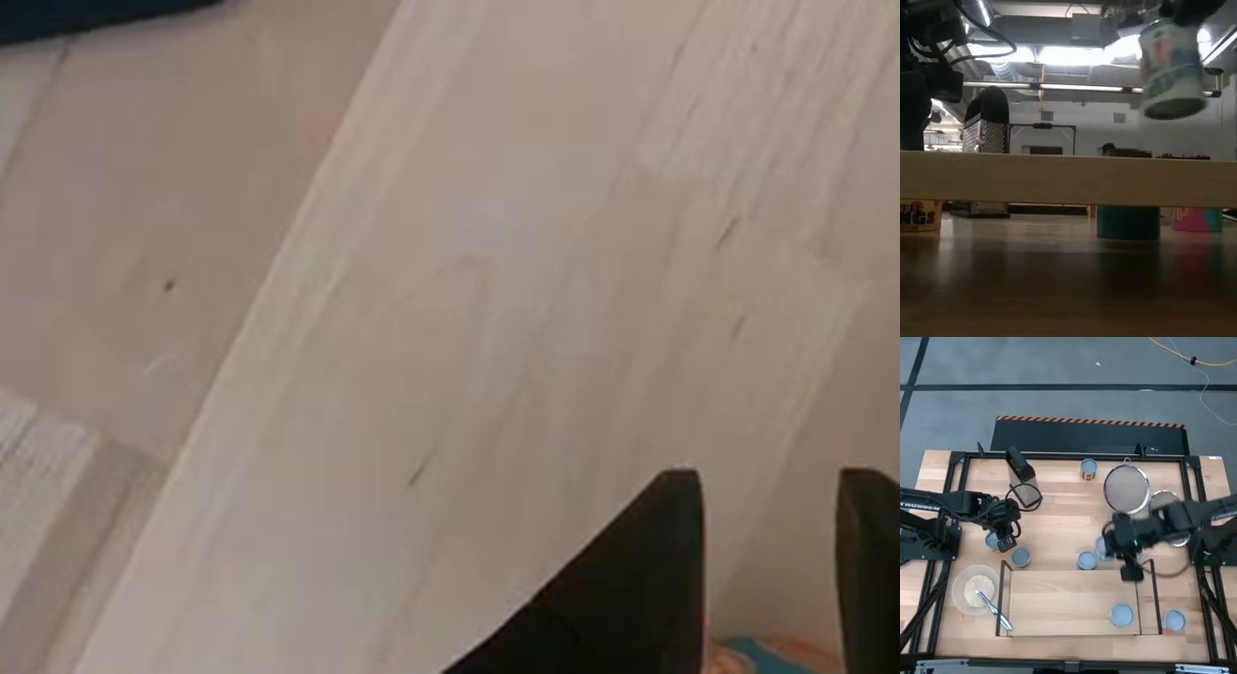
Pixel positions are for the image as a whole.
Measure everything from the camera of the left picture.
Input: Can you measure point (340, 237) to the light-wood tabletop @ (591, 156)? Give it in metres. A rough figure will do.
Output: 0.05 metres
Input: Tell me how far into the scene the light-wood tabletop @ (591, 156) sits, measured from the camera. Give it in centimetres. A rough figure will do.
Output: 18 centimetres
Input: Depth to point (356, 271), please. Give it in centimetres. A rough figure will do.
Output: 19 centimetres
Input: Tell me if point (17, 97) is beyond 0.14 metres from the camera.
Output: yes
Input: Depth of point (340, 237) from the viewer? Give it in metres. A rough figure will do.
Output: 0.19 metres
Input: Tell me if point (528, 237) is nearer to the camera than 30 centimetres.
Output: yes
